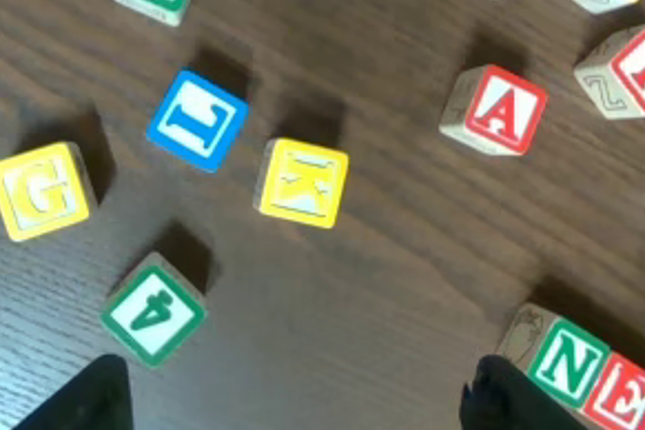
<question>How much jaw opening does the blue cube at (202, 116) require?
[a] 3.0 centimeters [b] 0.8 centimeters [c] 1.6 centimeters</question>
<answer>[a]</answer>
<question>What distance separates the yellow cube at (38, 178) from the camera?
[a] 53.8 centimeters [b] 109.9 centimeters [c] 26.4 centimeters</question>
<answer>[c]</answer>
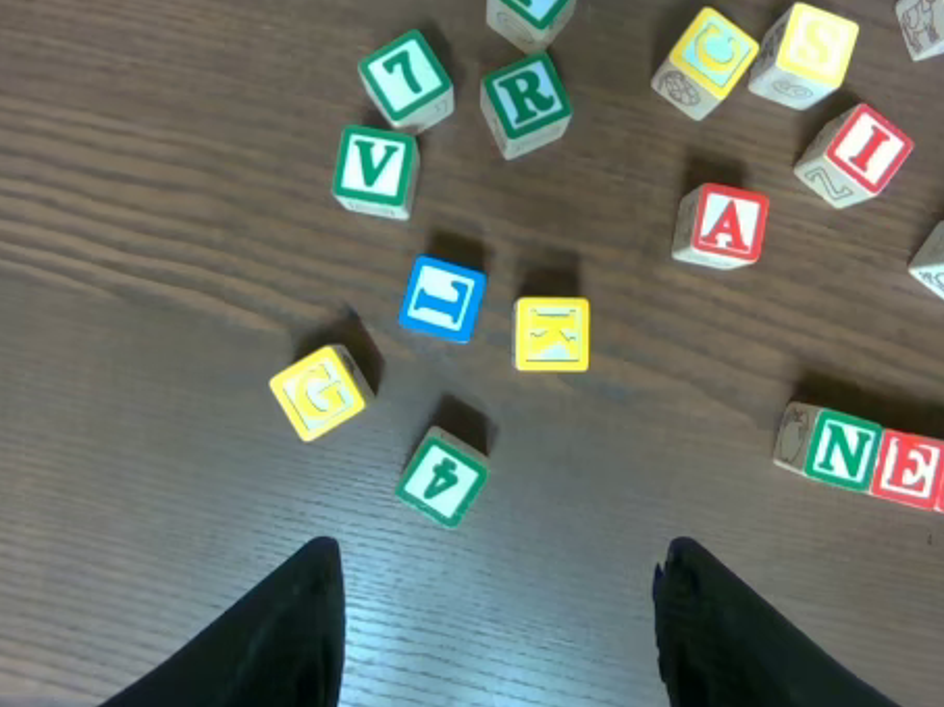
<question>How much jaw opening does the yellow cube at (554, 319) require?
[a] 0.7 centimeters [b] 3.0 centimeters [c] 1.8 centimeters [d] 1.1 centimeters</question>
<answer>[b]</answer>
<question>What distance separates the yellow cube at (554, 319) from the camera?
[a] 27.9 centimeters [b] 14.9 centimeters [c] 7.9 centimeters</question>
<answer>[a]</answer>
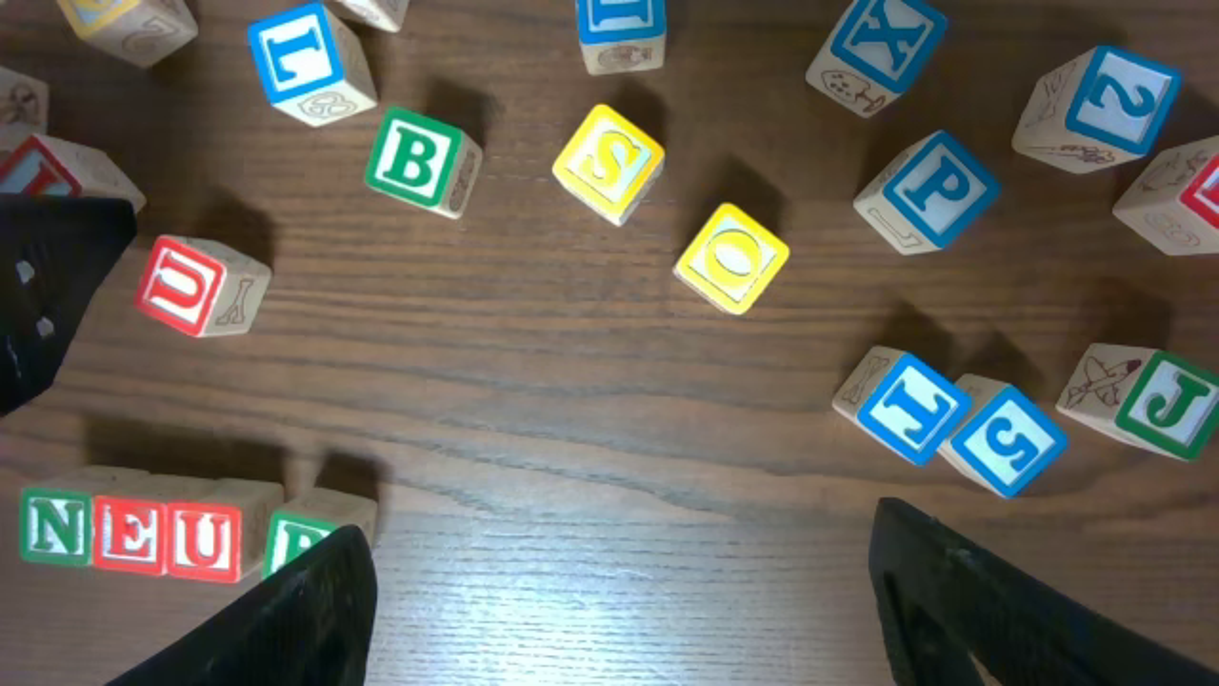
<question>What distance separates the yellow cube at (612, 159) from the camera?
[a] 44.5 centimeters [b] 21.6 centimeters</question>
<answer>[b]</answer>
